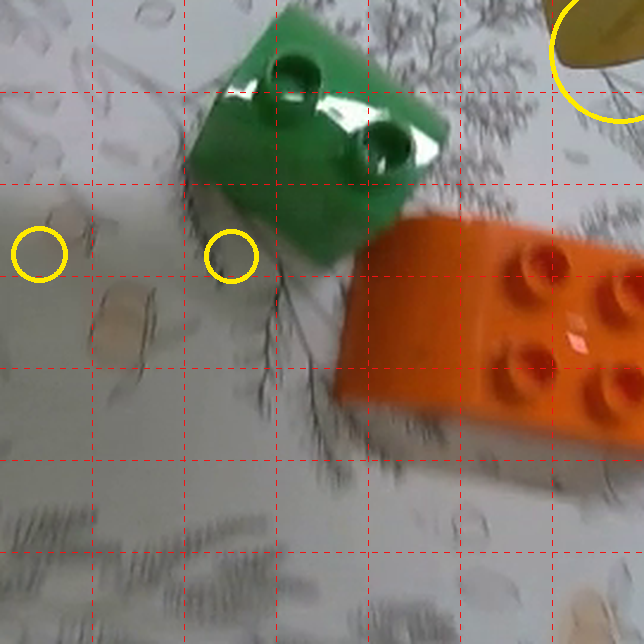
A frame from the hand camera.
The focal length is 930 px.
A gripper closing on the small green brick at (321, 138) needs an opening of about 3.1 centimeters.
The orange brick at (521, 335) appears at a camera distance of 14.7 centimeters.
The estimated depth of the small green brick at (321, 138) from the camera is 13.3 centimeters.
